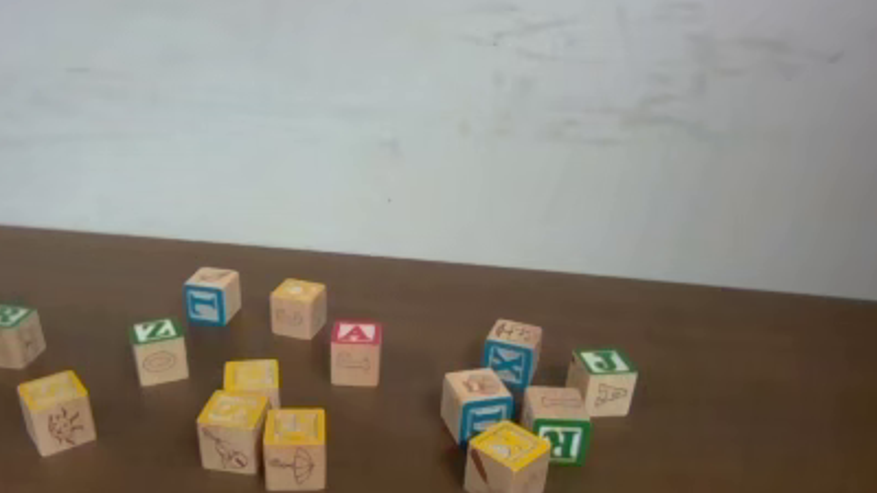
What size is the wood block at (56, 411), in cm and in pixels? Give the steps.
True size ≈ 4.0 cm
Edges: (47, 378), (67, 448)
Apparent size = √((67 - 47)² + (448 - 378)²) = 73 px
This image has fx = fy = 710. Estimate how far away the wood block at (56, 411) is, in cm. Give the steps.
Depth = focal length · true size / apparent size = 710 · 4.0 / 73 = 38.9 cm
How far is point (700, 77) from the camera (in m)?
0.522
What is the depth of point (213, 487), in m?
0.368
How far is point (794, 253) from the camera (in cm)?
57.7
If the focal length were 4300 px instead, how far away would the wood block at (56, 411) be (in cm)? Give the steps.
Depth = focal length · true size / apparent size = 4300 · 4.0 / 73 = 235.6 cm
